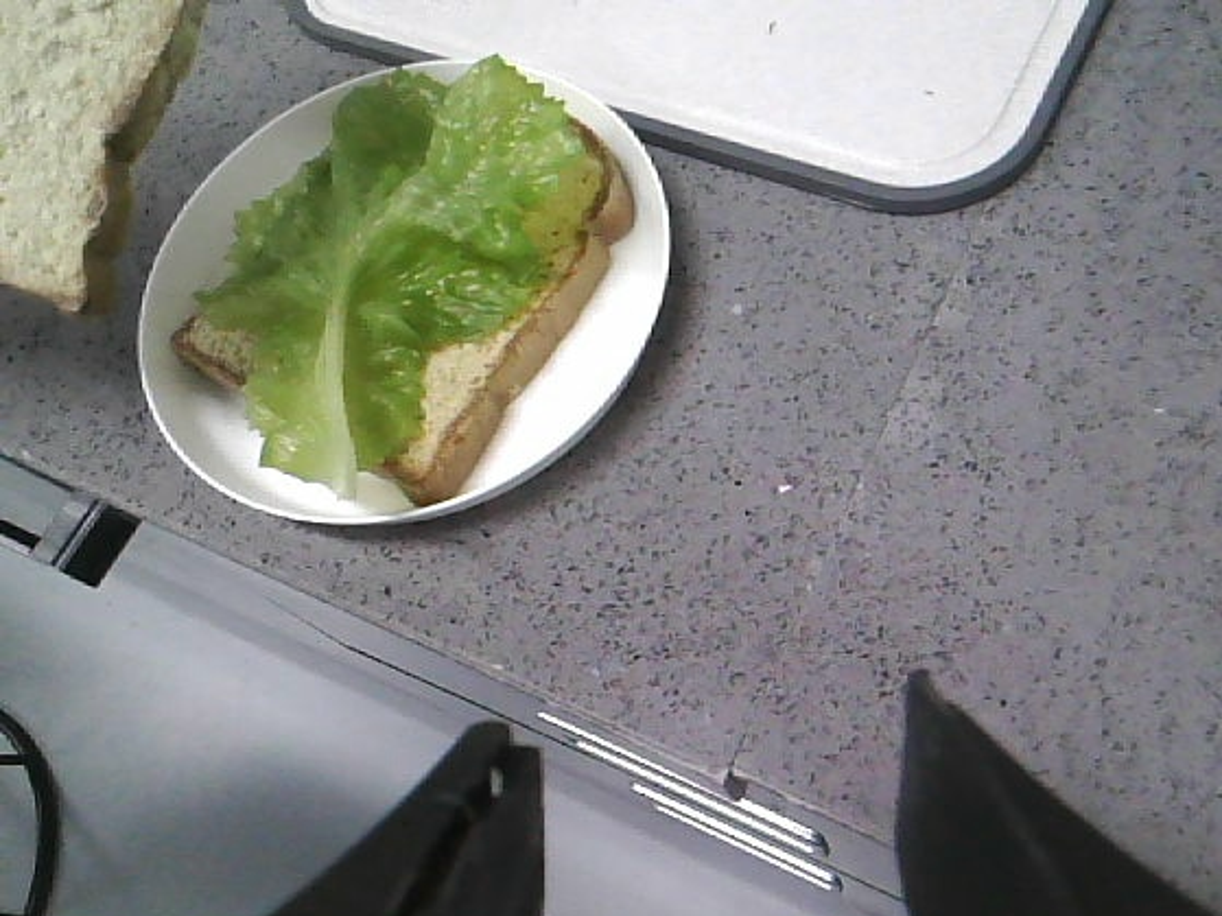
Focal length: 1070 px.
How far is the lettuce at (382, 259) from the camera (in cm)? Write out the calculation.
True span ≈ 14.2 cm
Edges: (249, 416), (533, 84)
Span in the image = sqrt((533 - 249)^2 + (416 - 84)^2) = 437 px
Distance = focal length * true span / span in the image = 1070 * 14.2 / 437 = 34.8 cm
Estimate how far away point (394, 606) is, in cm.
33.4
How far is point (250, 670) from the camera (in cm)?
127.3
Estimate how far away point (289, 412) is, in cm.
32.8
